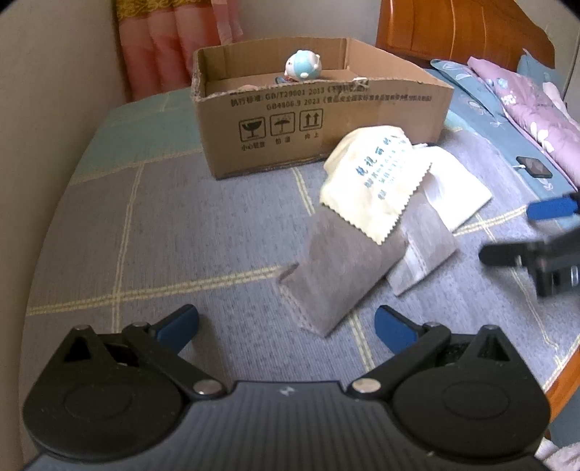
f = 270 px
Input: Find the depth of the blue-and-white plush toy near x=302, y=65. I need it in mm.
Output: Somewhere near 304 mm.
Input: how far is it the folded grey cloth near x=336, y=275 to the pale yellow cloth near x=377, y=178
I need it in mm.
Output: Just about 80 mm.
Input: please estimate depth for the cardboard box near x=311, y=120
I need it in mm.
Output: Approximately 205 mm.
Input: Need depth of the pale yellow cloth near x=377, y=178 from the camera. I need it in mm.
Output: Maybe 180 mm.
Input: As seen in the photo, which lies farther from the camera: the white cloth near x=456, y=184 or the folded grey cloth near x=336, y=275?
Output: The white cloth sits farther back.
